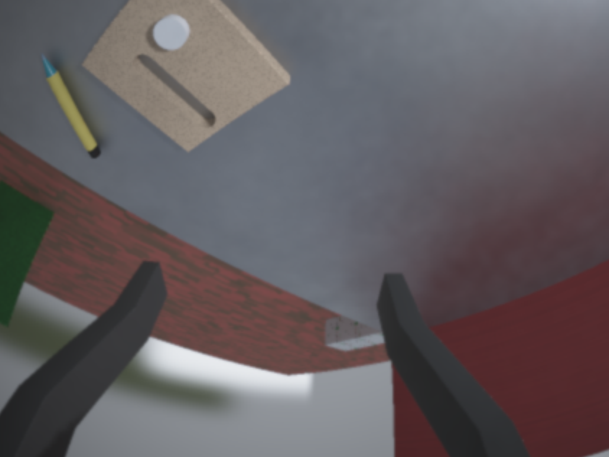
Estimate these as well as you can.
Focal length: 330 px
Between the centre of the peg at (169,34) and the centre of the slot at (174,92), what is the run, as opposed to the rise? roughly 4.4 centimetres
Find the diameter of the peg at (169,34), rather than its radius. roughly 2.0 centimetres
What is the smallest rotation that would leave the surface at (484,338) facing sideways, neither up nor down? roughly 0°
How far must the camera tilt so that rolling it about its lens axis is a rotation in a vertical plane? roughly 35°
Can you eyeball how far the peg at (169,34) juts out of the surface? roughly 0.6 centimetres
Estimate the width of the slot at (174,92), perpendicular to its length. roughly 1.6 centimetres
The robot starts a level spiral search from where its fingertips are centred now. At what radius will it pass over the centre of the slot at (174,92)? roughly 7.6 centimetres
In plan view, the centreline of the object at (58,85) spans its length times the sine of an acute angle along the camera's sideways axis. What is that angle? roughly 5°
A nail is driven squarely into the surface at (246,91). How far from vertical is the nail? roughly 0°
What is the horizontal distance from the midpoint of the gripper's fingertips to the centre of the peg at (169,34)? roughly 9.3 centimetres
